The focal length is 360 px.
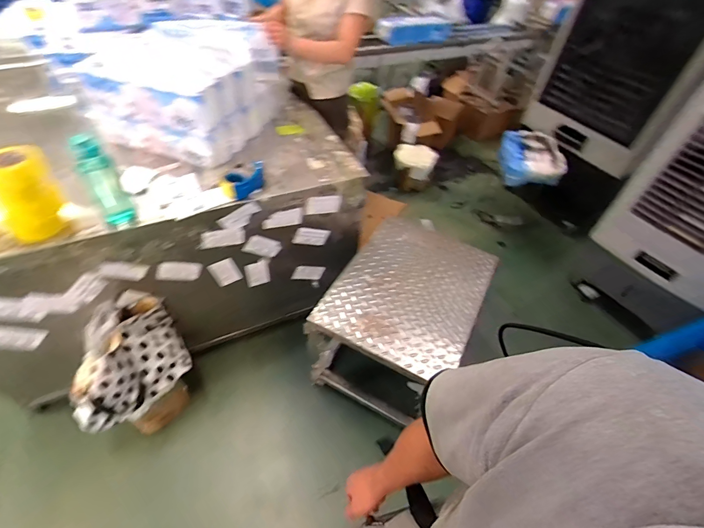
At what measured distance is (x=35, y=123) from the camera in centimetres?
155.1

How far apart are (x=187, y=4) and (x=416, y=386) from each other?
85.60 inches

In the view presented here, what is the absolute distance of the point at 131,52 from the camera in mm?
1265

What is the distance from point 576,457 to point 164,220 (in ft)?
3.76

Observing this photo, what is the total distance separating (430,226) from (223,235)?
1560 millimetres

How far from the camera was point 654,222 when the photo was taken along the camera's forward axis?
1.88 m

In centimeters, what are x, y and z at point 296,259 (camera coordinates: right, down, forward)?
(-26.7, -2.4, 173.4)

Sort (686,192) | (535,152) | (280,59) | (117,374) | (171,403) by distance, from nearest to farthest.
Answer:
(117,374) → (171,403) → (280,59) → (686,192) → (535,152)

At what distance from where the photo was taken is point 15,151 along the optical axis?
3.083ft

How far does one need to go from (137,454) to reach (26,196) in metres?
1.04

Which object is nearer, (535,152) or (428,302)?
(428,302)

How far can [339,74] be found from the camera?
5.160 feet

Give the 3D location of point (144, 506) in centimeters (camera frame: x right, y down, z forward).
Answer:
(-76.7, 90.0, 133.0)

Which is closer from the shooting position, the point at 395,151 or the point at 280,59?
the point at 280,59

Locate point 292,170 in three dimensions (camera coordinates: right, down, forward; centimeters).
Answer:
(-21.7, -34.1, 130.0)

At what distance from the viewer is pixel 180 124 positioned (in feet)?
3.81

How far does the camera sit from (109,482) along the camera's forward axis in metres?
1.32

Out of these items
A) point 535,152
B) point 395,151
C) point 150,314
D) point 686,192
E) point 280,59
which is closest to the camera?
point 150,314

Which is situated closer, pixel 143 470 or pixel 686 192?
pixel 143 470

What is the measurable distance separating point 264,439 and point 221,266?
31.58 inches

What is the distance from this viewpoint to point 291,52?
1.52 metres

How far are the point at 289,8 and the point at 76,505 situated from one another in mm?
2015

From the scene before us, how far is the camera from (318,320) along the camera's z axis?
1237 mm
